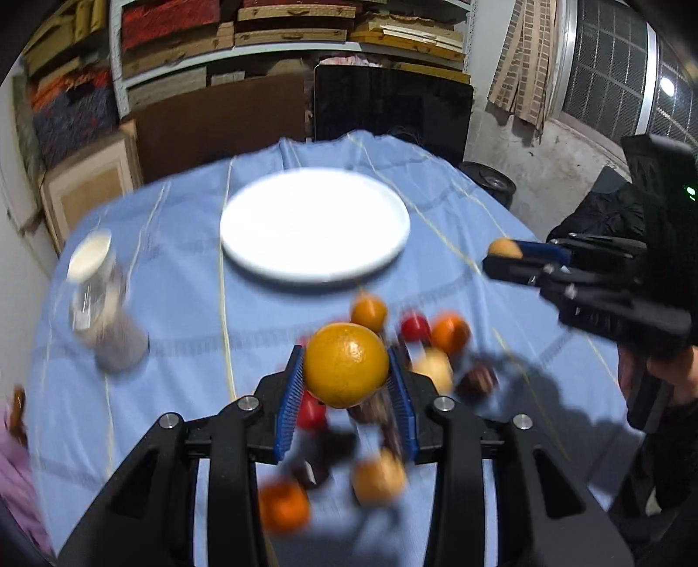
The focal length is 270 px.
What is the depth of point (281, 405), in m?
0.073
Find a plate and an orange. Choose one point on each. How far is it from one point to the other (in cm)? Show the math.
Plate: at (314, 227), depth: about 36.6 cm
Orange: at (346, 365), depth: about 10.1 cm
Gap in the image plane: about 12.2 cm
Depth gap = 36.6 - 10.1 = 26.5 cm
Straight-line distance = sqrt(gap in the image plane^2 + depth gap^2) = sqrt(12.2^2 + 26.5^2) = 29.2 cm
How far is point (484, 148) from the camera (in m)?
1.403
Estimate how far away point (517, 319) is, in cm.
28.5
